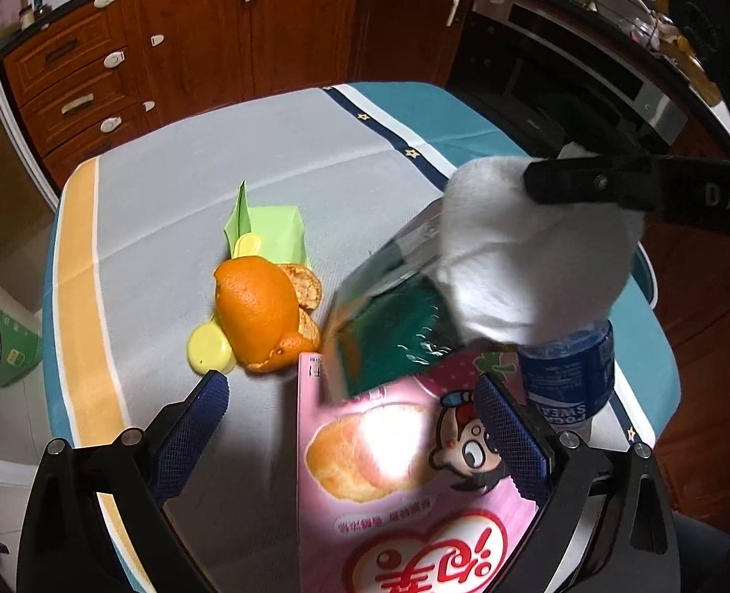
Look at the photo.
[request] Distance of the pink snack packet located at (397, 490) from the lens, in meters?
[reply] 0.106 m
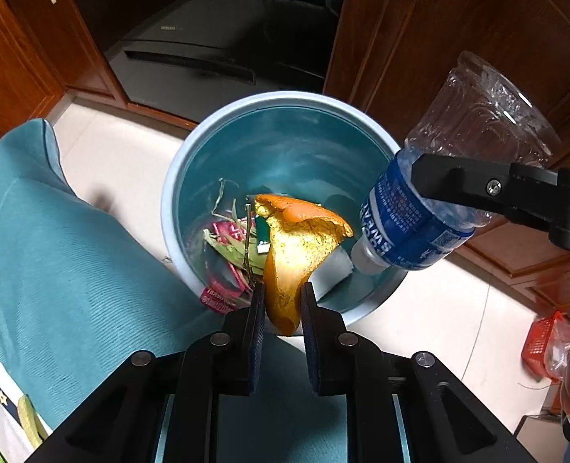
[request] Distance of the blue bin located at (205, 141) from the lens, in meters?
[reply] 0.228 m
